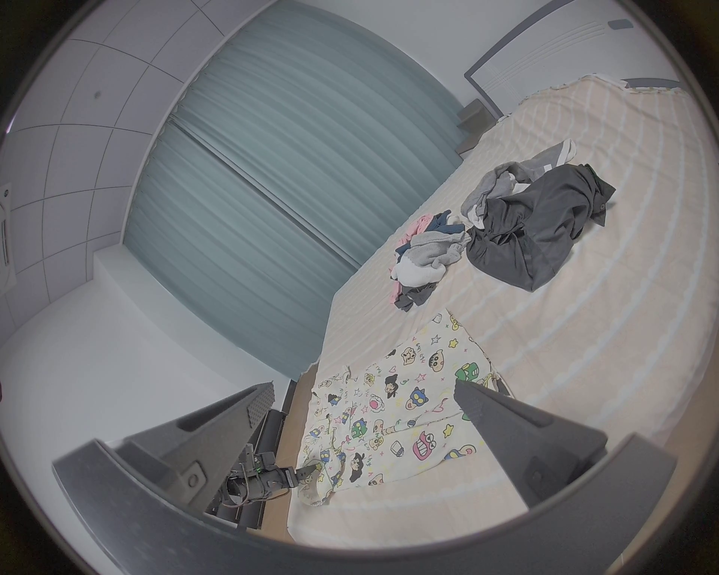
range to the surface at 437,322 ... 18 in
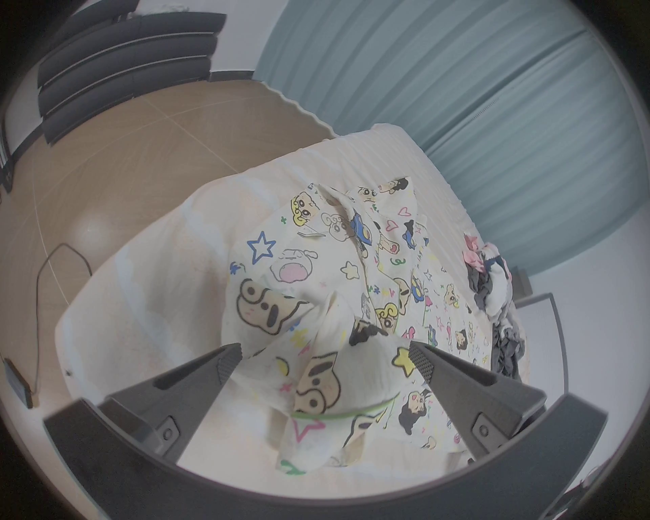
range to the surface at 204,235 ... 5 in
